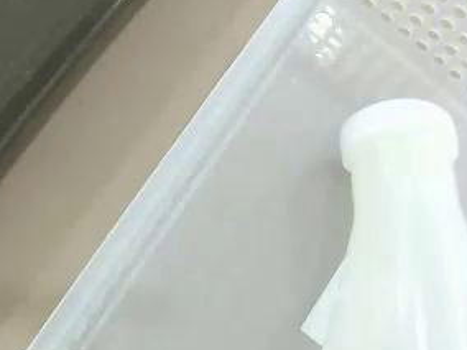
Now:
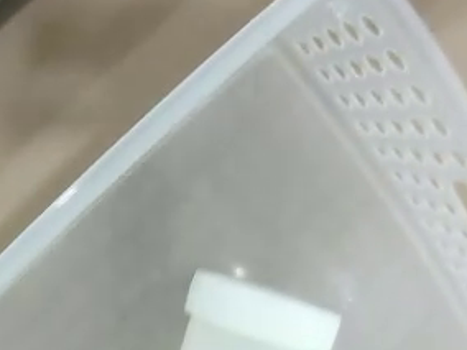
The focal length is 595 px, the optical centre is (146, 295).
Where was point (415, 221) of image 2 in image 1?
[459, 98]
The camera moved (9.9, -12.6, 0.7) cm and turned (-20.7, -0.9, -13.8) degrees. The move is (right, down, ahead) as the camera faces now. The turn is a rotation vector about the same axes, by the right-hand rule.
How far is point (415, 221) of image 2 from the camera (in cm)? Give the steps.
Same point in image 1: (459, 98)
Lens distortion: too large to triangulate
Depth ~ 22.4 cm
